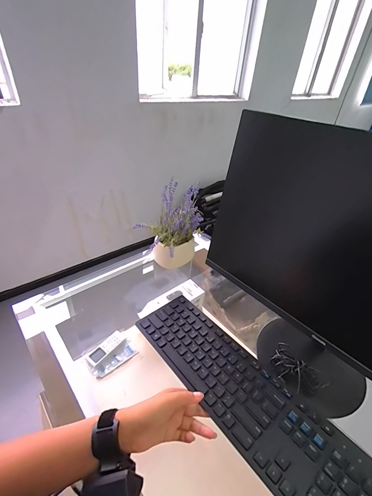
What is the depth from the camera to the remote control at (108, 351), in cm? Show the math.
Edge pixels: (89, 363), (123, 334)
True size across the view ≈ 14.3 cm
Size in pixels = √((123 − 89)² + (363 − 334)²) = 45 px
Focal length ≈ 250 px
Distance = focal length × true size ÷ size in pixels = 250 × 14.3 ÷ 45 = 79.4 cm
